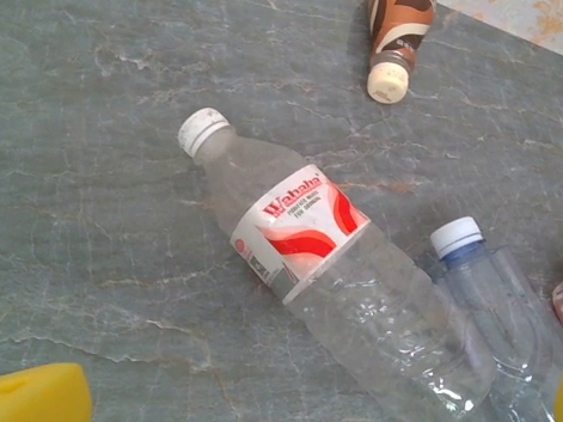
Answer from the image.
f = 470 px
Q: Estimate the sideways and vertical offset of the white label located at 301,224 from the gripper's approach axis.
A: left 0.4 inches / down 1.6 inches
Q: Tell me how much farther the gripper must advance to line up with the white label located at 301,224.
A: roughly 5.9 inches
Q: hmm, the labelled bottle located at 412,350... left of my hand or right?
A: right
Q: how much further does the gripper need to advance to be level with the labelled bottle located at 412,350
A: roughly 4.6 inches
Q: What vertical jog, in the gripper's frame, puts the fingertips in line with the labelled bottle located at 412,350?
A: down 3.8 inches
